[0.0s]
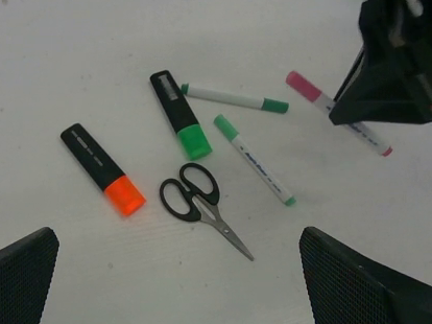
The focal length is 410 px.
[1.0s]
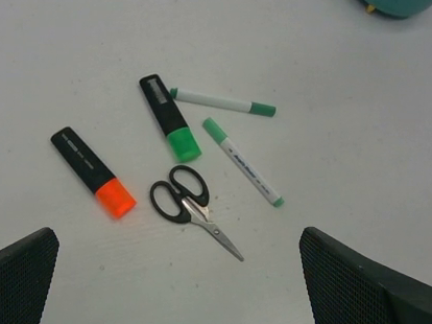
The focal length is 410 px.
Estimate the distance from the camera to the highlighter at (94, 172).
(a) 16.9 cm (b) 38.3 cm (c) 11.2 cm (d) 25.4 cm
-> (b)
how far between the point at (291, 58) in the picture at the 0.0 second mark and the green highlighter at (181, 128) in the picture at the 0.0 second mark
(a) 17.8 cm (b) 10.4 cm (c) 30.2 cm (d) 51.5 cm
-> (a)
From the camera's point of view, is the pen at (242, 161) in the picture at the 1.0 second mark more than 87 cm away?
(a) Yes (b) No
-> (b)
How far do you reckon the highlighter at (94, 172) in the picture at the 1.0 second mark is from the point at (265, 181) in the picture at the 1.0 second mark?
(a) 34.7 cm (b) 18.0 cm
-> (b)
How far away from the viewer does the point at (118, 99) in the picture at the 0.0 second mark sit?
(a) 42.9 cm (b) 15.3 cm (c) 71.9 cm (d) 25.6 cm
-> (a)
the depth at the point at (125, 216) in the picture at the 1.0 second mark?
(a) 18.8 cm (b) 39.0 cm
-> (b)
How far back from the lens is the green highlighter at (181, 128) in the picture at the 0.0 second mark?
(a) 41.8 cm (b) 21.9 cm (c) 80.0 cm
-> (a)
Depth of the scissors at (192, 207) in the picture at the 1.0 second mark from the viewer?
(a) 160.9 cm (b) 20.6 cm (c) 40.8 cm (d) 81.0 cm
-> (c)
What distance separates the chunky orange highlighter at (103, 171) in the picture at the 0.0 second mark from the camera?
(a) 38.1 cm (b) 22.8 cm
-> (a)
